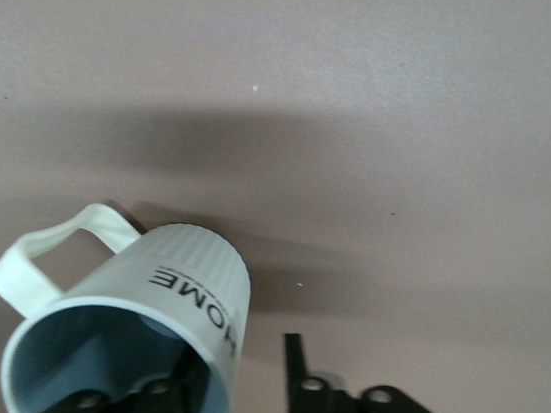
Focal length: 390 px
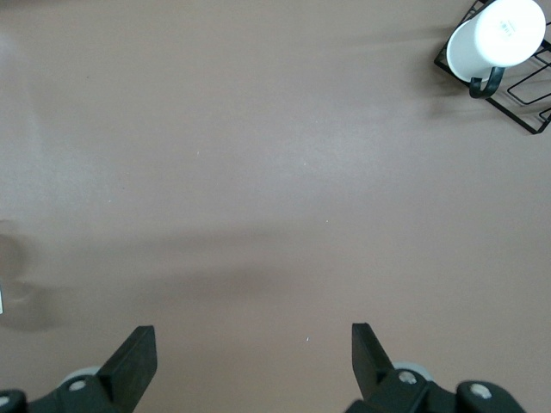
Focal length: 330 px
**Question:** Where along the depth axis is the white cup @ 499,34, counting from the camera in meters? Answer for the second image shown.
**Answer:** 0.43 m

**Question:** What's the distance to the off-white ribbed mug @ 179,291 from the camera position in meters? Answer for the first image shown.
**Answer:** 0.15 m

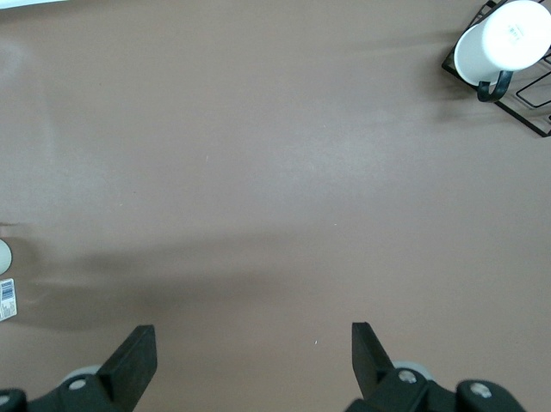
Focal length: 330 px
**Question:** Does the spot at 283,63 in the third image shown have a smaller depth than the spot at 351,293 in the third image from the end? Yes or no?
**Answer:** No

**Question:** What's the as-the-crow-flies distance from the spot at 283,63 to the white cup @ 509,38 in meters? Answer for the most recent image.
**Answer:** 0.34 m

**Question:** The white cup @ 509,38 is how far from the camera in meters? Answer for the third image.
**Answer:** 0.43 m

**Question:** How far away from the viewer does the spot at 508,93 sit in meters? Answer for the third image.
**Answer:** 0.57 m

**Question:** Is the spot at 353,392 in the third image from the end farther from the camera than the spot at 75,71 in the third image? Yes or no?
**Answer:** No

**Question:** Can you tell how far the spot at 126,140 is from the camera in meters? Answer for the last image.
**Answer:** 0.62 m

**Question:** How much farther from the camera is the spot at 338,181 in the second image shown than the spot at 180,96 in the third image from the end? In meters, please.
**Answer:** 0.40 m

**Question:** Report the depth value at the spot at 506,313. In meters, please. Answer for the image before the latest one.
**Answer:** 0.61 m

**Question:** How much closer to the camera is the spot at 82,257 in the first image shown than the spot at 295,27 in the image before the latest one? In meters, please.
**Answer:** 0.35 m

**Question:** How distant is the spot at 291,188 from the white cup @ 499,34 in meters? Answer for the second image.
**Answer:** 0.37 m

